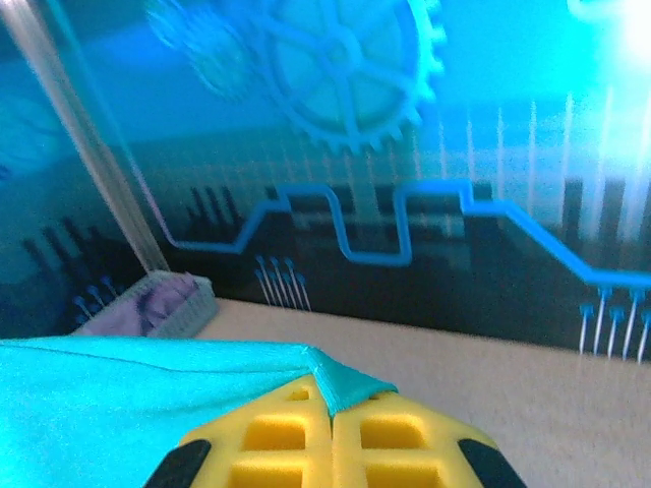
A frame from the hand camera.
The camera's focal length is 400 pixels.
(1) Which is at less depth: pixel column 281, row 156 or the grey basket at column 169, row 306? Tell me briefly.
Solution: Closer: pixel column 281, row 156
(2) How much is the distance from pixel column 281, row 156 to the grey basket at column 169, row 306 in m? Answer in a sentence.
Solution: They're about 0.44 m apart.
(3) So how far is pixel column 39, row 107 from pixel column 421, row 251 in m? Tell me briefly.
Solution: 0.79 m
